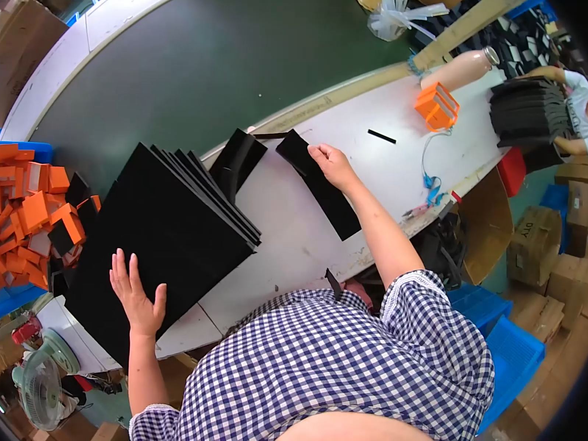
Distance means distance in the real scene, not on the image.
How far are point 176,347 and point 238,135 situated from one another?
25.23 inches

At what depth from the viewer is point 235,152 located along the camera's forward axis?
1.519 ft

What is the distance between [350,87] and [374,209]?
33.1 cm

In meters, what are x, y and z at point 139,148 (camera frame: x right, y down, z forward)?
(-0.257, -0.122, 0.302)

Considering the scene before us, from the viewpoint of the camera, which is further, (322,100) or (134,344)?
(322,100)

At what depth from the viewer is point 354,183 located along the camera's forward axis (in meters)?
0.417

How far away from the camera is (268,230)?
1.718 feet

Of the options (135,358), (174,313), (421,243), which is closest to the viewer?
(135,358)

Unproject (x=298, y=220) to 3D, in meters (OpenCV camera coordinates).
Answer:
(0.010, 0.000, 0.526)

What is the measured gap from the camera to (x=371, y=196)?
1.348 ft

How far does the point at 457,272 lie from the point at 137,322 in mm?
879

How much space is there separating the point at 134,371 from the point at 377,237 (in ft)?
1.695

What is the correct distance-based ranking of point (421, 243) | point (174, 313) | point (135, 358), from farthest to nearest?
point (421, 243) → point (174, 313) → point (135, 358)

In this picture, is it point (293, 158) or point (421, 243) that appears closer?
point (293, 158)

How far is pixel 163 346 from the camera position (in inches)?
21.90

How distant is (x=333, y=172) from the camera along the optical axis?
432mm

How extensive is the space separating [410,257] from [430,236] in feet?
1.070

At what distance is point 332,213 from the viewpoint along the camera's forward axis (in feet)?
1.528

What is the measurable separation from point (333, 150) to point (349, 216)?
5.54 inches

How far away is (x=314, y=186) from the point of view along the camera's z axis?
0.469 m

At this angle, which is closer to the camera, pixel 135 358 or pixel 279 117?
pixel 135 358

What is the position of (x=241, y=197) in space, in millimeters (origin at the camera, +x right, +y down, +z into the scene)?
(-119, -52, 506)

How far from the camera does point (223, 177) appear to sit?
0.461 metres
